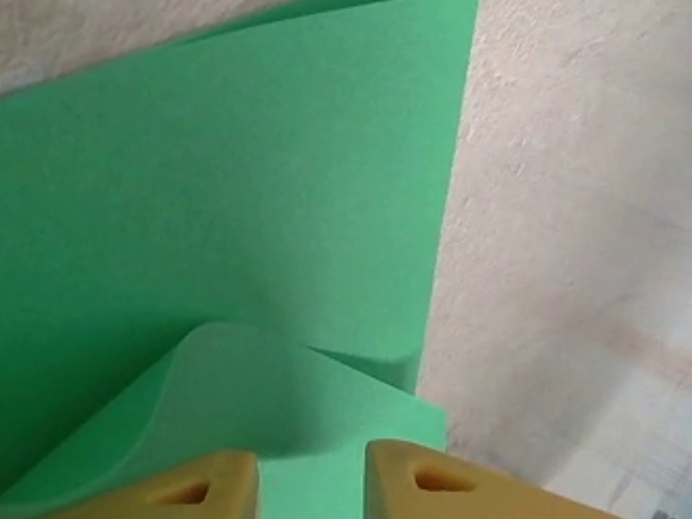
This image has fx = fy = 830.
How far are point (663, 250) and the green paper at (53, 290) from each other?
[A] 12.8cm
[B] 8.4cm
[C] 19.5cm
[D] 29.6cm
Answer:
C
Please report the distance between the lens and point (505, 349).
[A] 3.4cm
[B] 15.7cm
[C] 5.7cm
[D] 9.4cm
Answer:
B
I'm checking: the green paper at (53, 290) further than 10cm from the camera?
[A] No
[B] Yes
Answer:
A
